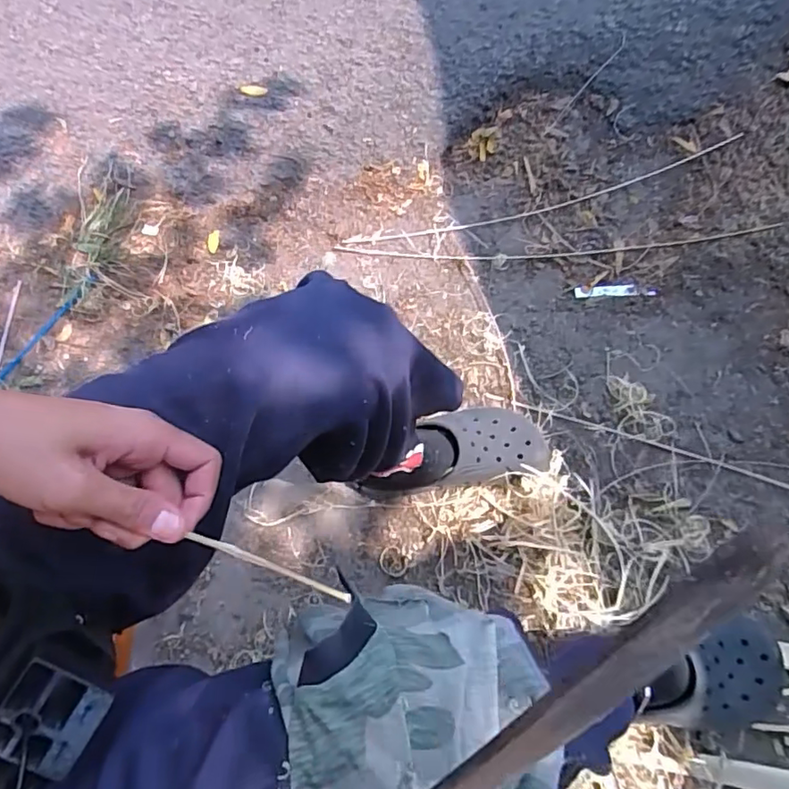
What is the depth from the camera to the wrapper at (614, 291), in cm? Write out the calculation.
Opposite edges: (573, 293), (657, 290)
Physical size parallel to the image plane ≈ 15.5 cm
Size in the image = √((657 − 573)² + (293 − 290)²) = 84 px
Focal length ≈ 570 px
Distance from the camera = focal length × physical size / size in the image = 570 × 15.5 / 84 = 105.2 cm
